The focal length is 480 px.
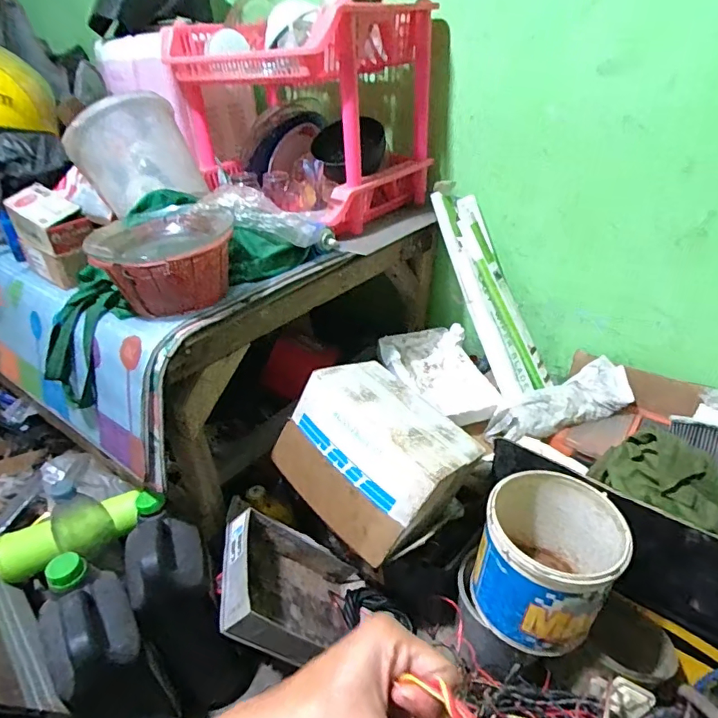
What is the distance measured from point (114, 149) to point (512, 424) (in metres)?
0.893

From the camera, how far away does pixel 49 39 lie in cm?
151.6

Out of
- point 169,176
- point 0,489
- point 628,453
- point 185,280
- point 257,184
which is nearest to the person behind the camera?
point 185,280

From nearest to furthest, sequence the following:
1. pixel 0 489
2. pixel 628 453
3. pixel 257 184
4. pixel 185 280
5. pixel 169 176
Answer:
pixel 185 280
pixel 628 453
pixel 169 176
pixel 257 184
pixel 0 489

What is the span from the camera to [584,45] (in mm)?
819

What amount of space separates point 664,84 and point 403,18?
0.445 m

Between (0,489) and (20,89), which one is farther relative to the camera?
(0,489)

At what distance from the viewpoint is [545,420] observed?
0.919m

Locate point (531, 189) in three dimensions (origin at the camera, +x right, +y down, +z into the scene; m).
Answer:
(0.335, -0.328, 0.964)

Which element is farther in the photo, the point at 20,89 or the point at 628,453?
the point at 20,89

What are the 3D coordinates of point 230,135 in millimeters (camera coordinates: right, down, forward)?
(-303, -521, 1149)

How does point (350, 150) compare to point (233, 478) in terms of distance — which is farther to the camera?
point (233, 478)

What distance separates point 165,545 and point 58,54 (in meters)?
1.555

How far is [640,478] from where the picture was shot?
75.3 centimetres

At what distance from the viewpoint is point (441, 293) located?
3.940ft

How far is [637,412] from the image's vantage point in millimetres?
967

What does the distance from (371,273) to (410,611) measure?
645mm

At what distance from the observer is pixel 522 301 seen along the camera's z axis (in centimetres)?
106.6

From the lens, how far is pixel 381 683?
0.821 ft

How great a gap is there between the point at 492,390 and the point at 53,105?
1.064 meters

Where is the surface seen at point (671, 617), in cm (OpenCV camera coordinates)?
(47.2, 39.4, 72.6)

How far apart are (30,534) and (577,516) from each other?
923mm

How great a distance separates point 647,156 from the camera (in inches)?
33.12
